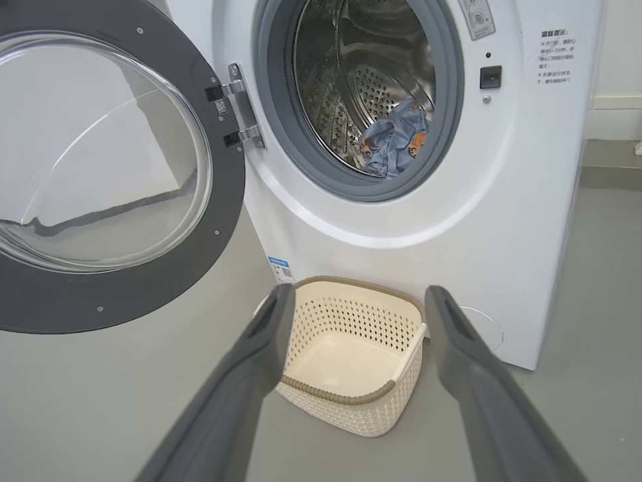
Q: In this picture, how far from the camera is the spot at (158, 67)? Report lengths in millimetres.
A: I'd say 445 millimetres.
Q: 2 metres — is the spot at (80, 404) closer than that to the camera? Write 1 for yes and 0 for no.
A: 1
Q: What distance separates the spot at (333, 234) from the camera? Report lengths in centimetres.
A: 58.8 centimetres.
